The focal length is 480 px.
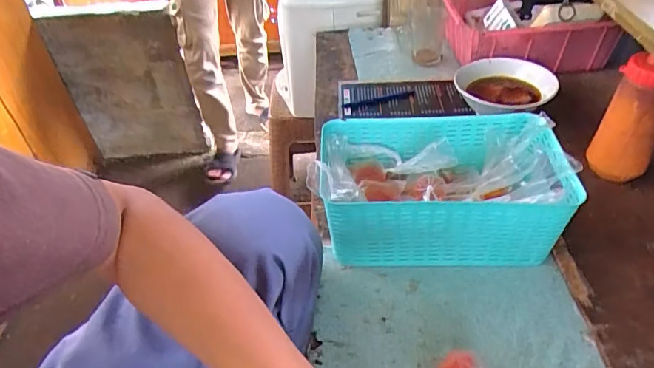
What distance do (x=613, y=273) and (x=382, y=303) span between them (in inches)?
10.40

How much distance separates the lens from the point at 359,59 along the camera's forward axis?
105.2 centimetres

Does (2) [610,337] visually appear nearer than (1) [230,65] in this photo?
Yes

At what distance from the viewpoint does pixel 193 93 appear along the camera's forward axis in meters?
1.778

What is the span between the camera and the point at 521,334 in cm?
50.4

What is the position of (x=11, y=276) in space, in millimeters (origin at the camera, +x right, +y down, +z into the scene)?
(-177, 52, 271)

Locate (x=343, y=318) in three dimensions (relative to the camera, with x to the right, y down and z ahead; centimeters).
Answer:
(1.8, 15.0, 53.6)

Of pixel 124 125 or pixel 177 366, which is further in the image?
pixel 124 125

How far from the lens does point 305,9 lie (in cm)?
116.3

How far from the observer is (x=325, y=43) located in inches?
43.69

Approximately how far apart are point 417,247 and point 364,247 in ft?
0.205

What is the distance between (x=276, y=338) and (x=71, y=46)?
171.7 cm

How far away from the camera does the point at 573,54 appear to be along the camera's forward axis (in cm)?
92.5

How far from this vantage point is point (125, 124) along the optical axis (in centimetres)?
194.4

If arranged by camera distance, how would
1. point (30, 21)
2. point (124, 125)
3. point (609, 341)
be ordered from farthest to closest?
1. point (124, 125)
2. point (30, 21)
3. point (609, 341)

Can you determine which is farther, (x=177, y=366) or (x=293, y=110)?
(x=293, y=110)

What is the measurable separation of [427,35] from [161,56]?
1060mm

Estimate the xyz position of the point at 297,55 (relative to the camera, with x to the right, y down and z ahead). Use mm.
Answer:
(-79, -346, 1302)

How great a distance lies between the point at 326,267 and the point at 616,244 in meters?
0.347

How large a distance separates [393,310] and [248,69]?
1673 millimetres

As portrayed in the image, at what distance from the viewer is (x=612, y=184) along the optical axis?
0.662 meters

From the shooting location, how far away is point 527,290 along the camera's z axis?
547mm

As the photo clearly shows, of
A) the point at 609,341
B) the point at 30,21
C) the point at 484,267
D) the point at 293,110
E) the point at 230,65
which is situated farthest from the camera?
the point at 230,65
